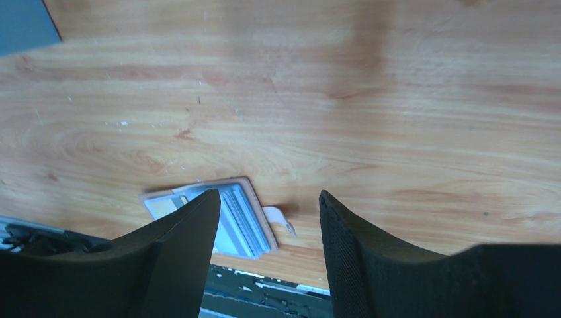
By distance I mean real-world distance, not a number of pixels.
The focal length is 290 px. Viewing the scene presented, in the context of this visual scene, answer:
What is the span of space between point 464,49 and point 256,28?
14.4cm

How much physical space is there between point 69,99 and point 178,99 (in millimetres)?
146

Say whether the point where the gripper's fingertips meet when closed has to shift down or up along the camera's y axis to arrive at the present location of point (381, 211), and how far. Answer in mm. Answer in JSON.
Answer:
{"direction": "down", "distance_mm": 32}

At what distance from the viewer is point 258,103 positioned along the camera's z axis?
248 mm

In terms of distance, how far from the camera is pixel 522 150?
0.203m

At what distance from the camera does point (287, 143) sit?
26.0 cm

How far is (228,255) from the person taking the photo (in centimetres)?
37.8

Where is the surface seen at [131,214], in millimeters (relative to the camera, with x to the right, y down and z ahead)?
(-205, 81, 397)

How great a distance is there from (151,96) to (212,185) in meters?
0.109

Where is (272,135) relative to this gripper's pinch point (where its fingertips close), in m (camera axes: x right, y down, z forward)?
(0.001, -0.040, 0.112)

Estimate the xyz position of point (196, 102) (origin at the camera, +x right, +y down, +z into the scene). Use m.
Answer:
(-0.077, -0.052, 0.267)

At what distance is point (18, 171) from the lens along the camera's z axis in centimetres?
42.9

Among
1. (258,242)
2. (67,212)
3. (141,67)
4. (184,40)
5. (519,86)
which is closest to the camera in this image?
(519,86)

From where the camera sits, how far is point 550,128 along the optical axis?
0.628 ft

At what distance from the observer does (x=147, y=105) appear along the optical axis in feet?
0.939

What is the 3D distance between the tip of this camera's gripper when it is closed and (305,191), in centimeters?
13.8

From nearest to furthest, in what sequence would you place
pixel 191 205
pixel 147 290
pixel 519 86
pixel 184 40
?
pixel 147 290, pixel 191 205, pixel 519 86, pixel 184 40

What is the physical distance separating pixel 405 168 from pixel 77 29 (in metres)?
0.324

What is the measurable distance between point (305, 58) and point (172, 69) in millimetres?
123

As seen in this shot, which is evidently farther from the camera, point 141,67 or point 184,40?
point 141,67

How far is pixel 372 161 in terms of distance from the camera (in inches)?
9.60

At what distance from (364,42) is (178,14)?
148 millimetres

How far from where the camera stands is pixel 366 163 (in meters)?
0.246

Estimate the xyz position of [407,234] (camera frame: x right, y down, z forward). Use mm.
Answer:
(124, 74, 272)

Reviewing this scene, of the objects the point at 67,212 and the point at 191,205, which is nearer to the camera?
the point at 191,205

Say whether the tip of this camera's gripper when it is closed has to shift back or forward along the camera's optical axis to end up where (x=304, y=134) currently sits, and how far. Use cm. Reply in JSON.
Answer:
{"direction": "forward", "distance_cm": 10.1}

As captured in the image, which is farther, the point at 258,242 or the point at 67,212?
the point at 67,212
